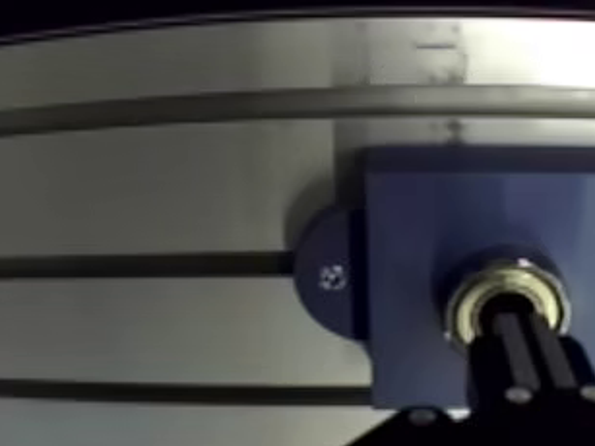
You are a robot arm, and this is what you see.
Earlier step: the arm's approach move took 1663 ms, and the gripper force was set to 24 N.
how far between the slotted aluminium table seen at (57, 191) and the blue flanged housing seen at (493, 200)
Roughly 5.2 inches in a straight line.
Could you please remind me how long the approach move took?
The approach move took 1663 ms.
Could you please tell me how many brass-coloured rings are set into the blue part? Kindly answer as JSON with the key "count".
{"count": 1}
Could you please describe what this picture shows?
A blue part with a rounded tab on its left side rests on a grey metal surface with long dark grooves, while a dark gripper reaches towards a shiny brass-coloured ring on the part.
How far into the scene is the blue flanged housing seen at (493, 200), counting from the camera?
Roughly 7.5 inches.
